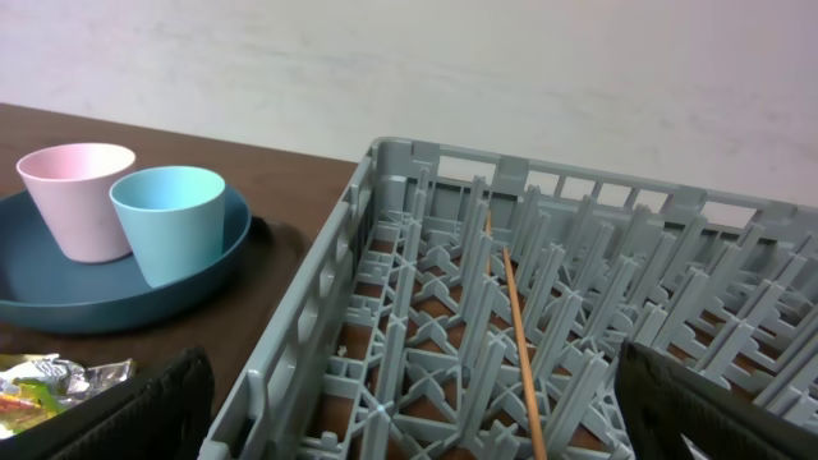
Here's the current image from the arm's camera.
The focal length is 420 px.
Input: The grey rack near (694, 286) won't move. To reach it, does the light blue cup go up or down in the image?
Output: down
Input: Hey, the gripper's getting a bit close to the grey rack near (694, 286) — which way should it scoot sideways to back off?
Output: left
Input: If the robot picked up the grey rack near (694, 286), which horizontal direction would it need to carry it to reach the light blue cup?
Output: left
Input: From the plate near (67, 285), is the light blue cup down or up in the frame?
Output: up
